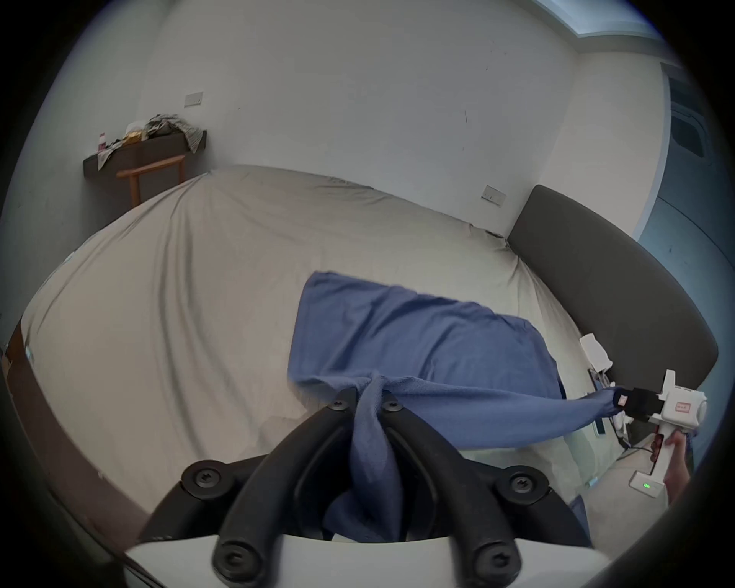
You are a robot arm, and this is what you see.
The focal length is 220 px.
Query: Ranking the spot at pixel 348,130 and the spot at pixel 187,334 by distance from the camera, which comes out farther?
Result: The spot at pixel 348,130
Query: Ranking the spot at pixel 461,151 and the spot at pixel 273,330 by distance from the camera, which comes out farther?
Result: The spot at pixel 461,151
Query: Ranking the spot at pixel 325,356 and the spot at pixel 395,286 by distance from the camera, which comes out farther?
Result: The spot at pixel 395,286
